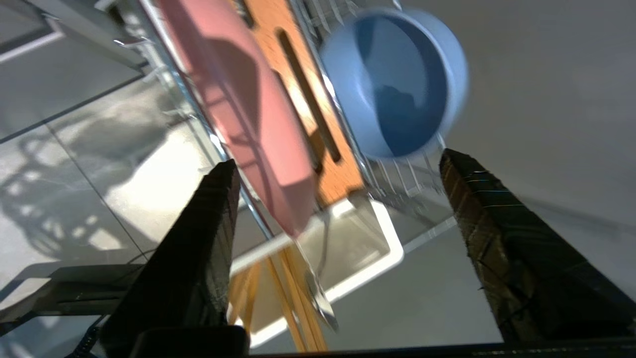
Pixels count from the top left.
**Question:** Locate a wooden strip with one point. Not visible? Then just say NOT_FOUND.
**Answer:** (303, 99)

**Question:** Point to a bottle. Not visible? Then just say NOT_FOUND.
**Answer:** NOT_FOUND

